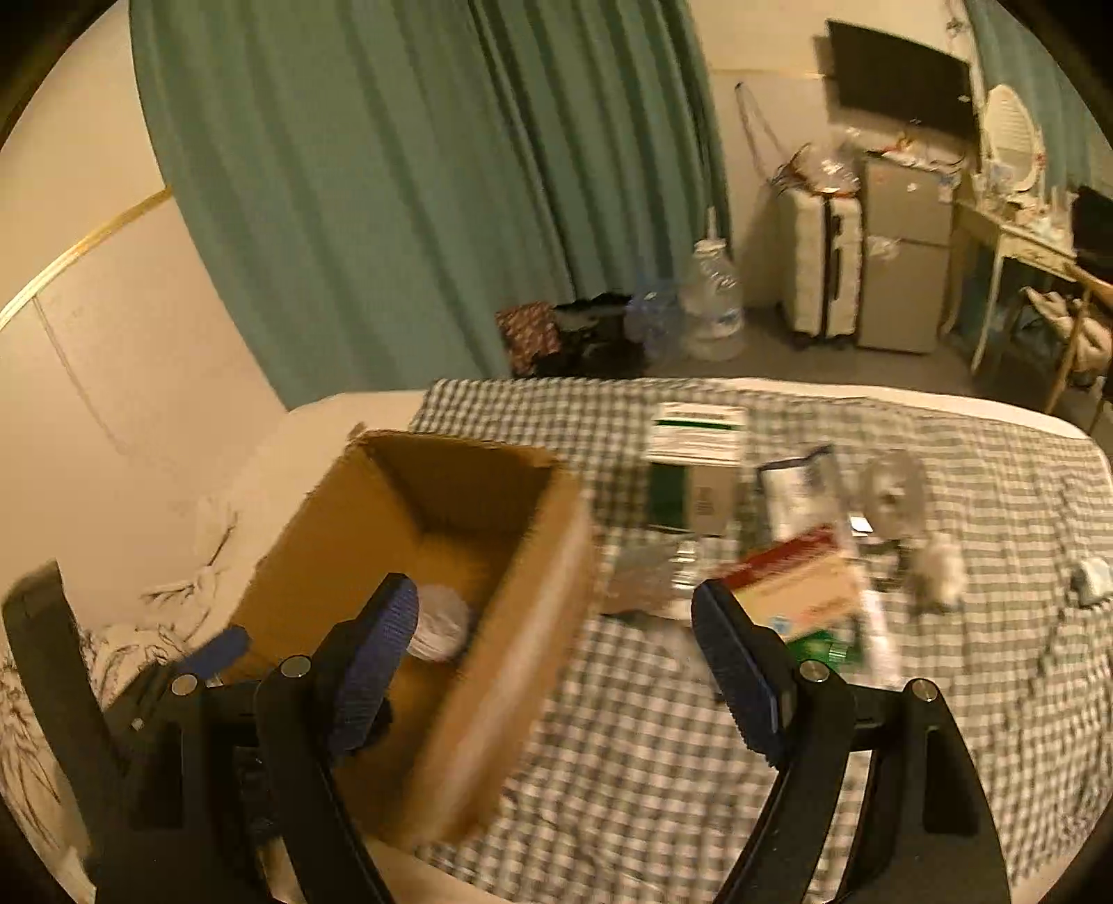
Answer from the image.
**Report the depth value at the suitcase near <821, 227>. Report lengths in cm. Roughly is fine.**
About 114cm.

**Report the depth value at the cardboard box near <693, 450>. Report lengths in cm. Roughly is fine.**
About 33cm.

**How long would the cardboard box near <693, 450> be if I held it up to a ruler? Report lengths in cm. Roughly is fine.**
About 11cm.

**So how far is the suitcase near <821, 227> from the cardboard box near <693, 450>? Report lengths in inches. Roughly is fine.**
About 56in.

